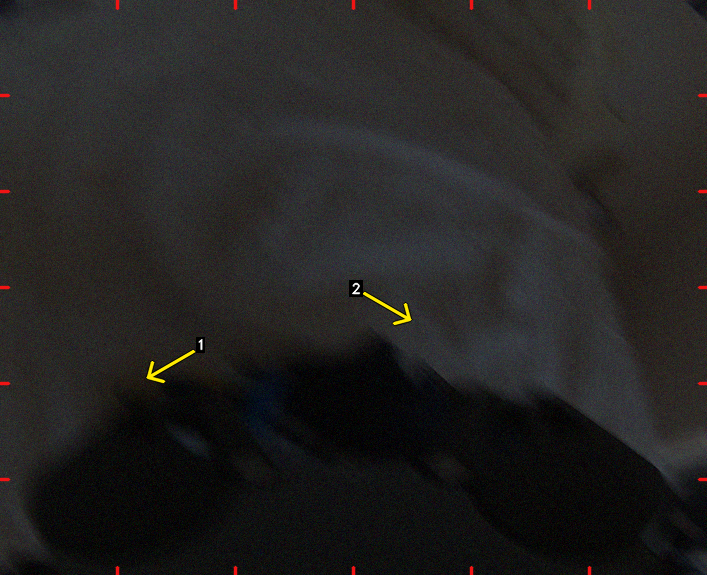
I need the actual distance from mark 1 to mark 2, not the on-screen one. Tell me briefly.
About 0.216m apart.
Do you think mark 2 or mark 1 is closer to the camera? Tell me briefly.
Mark 1, by the look of it.
